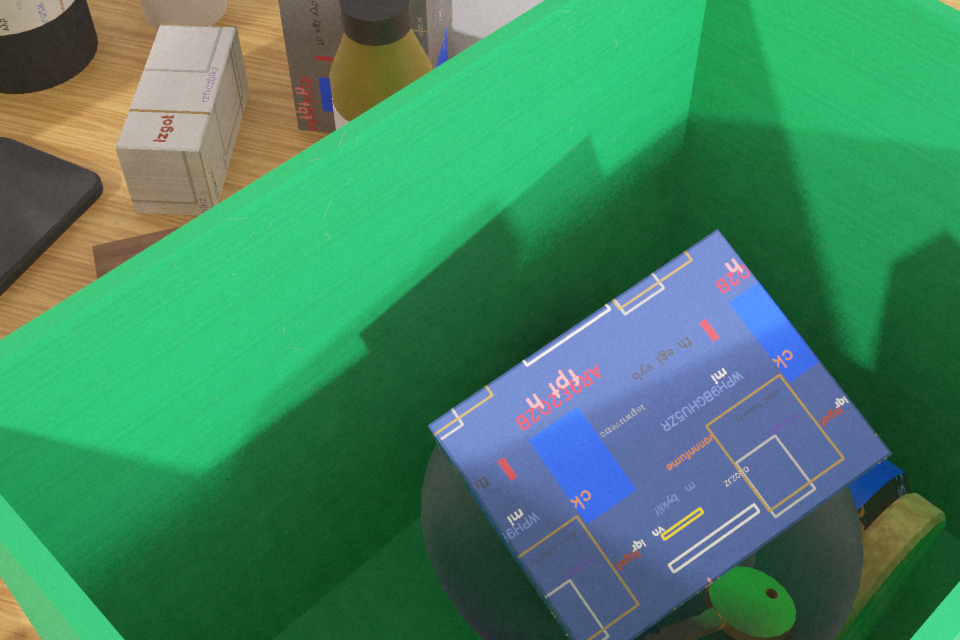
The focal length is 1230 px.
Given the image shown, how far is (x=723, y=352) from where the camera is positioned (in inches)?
13.51

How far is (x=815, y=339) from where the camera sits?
498 millimetres

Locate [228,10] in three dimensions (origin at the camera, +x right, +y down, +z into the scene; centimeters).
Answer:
(-14.9, -18.3, 73.1)

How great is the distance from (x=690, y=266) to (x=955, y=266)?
0.410 feet

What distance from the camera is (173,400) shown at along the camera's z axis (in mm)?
346

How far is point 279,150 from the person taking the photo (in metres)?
0.655

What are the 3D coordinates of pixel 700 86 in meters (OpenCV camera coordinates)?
(0.083, -0.088, 0.464)

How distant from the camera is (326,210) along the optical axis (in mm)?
347

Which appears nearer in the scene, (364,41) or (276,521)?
(276,521)

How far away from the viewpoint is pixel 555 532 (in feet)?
1.091

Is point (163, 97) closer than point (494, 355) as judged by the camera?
No

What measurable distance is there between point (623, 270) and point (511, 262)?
0.294 feet

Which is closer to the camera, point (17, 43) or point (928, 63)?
point (928, 63)

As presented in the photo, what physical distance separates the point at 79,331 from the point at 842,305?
29.3 centimetres

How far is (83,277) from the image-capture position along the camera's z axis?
599 mm

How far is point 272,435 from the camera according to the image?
39.3 centimetres

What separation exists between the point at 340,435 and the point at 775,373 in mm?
156
